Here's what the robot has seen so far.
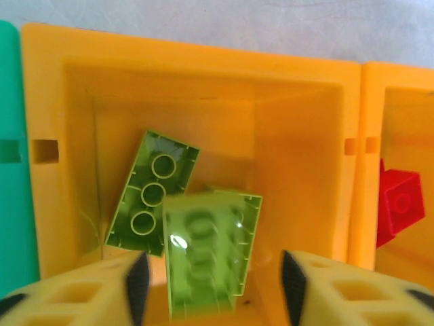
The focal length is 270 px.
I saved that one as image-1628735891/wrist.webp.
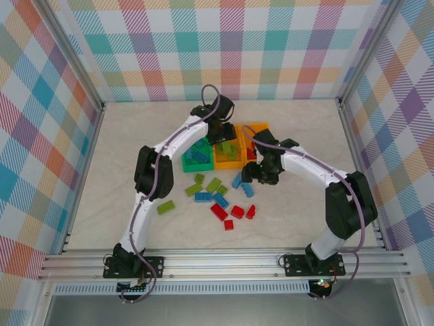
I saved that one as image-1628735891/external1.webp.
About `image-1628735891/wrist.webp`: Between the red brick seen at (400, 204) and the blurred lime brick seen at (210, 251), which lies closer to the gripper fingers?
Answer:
the blurred lime brick
